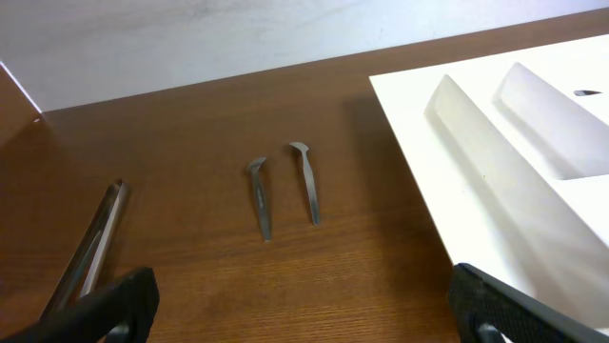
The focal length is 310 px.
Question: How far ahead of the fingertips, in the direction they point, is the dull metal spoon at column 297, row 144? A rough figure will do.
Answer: 12 inches.

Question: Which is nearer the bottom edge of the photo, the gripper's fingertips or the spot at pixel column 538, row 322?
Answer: The spot at pixel column 538, row 322.

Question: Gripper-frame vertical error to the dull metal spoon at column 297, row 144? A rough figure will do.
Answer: 3 inches down.

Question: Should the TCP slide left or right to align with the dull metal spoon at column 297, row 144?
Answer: Left.

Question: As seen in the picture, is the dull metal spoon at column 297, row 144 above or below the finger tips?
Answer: Above.

